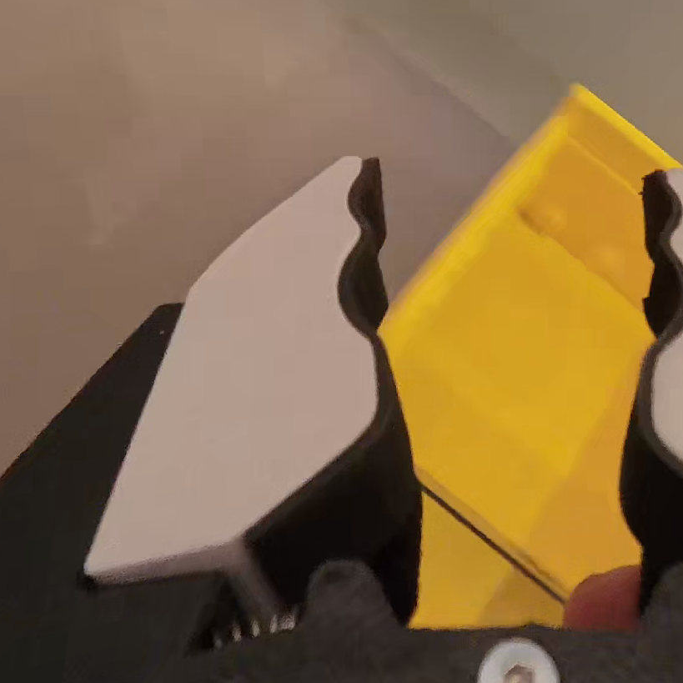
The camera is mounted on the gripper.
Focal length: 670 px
Determine whether the point at (x=459, y=118) is positioned farther from the camera than the point at (x=365, y=365).
Yes
Judging from the image, how far is the point at (x=152, y=108) from the point at (x=90, y=485)? (in centimeters) Leave out the unit.
28.1
Out of the point at (x=295, y=134) and the point at (x=90, y=485), which is closer in?
point at (x=90, y=485)
is the camera less than 70 centimeters away from the point at (x=570, y=13)
Yes
Is the point at (x=667, y=148) at less than 20 centimeters from the camera?
No
The point at (x=152, y=108) — depth? (in centimeters) Leave out the unit.
32.5
How far do you reckon the point at (x=295, y=134) is from the point at (x=570, y=13)? (in centimeters) Leave out the unit.
16.8
